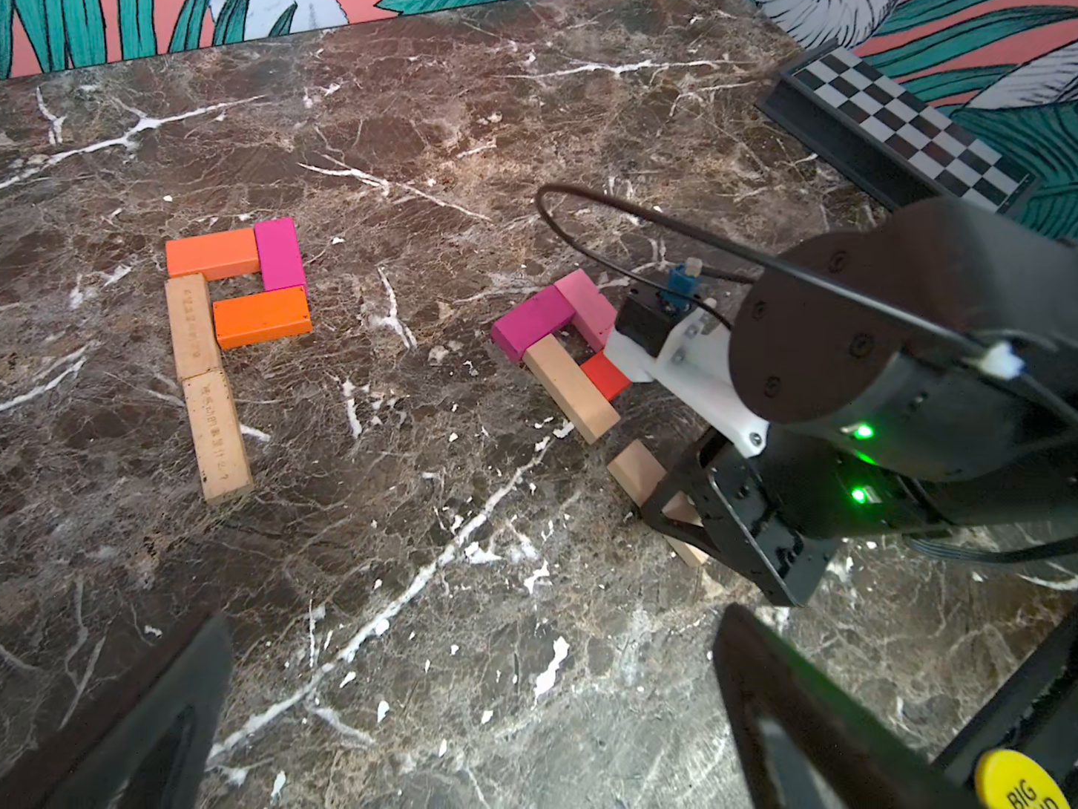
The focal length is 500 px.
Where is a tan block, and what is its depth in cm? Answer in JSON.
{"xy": [550, 361], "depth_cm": 35.5}
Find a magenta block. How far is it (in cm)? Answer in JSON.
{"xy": [545, 312], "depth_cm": 37.3}
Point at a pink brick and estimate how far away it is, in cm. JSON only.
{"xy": [594, 312], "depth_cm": 37.9}
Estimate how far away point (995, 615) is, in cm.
32.5
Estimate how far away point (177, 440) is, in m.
0.31
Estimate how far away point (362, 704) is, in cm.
25.9
